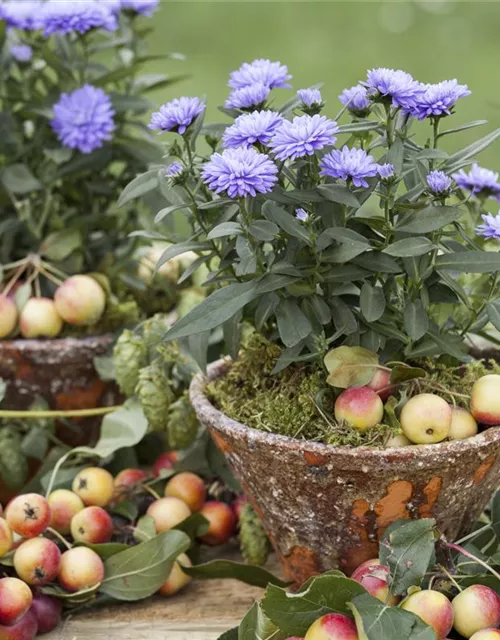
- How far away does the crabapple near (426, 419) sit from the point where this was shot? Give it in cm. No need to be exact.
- approximately 83 centimeters
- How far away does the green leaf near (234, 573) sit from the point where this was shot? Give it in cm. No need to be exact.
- approximately 92 centimeters
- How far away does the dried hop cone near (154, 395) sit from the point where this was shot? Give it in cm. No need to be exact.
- approximately 97 centimeters
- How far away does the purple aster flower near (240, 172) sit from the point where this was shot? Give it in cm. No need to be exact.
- approximately 79 centimeters
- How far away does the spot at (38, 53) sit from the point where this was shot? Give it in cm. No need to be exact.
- approximately 112 centimeters
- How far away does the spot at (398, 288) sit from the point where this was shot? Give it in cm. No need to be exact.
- approximately 87 centimeters
